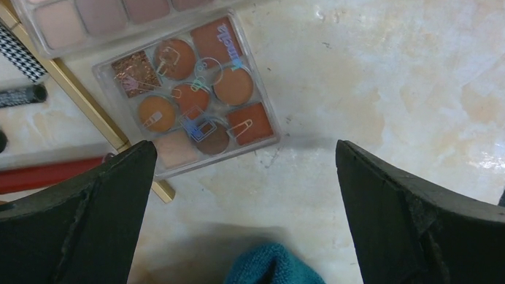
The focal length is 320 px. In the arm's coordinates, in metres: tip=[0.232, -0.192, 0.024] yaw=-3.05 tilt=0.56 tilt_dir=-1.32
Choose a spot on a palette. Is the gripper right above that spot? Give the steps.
Palette: at (182, 85)
Where the gripper would land: (246, 140)
Error right in the picture ≈ -0.032 m
Error up in the picture ≈ 0.028 m
Picture right, in the arm's axes = (cos(yaw), sin(yaw)) = (cos(-3.05), sin(-3.05)) = (-0.996, -0.091)
Picture up, in the arm's axes = (-sin(yaw), cos(yaw)) = (0.091, -0.996)
Move = error right * picture right + error up * picture up = -0.032 * (-0.996, -0.091) + 0.028 * (0.091, -0.996) = (0.034, -0.025) m
Target = tip + move = (0.232, -0.192) + (0.034, -0.025) = (0.266, -0.217) m
Distance to move = sqrt(0.034^2 + (-0.025)^2) = 0.042 m
Lined up (within 0.02 m)? 0.042 >= 0.02, so no
